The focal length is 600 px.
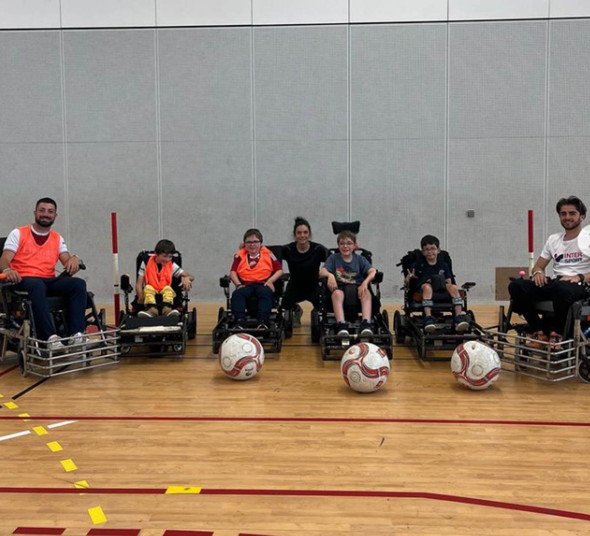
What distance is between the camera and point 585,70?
27.2ft

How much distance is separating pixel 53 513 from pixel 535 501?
1.98 m

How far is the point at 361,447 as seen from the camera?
3.12 meters

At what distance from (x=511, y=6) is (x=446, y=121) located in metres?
1.77

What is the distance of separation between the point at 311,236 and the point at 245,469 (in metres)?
5.97

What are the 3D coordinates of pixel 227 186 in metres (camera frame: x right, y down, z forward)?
(-0.98, -1.19, 8.69)

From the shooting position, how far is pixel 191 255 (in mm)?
8789

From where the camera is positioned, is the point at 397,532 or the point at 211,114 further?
the point at 211,114

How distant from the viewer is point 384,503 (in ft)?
8.14

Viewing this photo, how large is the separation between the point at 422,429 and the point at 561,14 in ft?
23.7

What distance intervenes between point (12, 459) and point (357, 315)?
11.0 feet

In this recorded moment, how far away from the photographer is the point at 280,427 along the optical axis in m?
3.46

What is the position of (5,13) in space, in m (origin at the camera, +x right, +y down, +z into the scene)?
(-4.16, -3.66, 8.57)

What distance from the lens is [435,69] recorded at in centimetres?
844

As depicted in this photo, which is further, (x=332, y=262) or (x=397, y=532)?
(x=332, y=262)

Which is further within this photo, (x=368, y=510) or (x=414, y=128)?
(x=414, y=128)

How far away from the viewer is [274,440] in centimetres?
324

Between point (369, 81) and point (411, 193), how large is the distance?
1702 millimetres

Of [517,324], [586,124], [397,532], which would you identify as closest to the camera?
[397,532]

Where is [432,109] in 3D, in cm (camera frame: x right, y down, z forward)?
(196, -226, 848)

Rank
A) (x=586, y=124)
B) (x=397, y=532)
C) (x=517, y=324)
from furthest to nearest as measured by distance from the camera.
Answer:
(x=586, y=124), (x=517, y=324), (x=397, y=532)

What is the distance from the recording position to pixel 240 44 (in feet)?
27.9

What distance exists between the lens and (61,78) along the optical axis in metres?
8.62
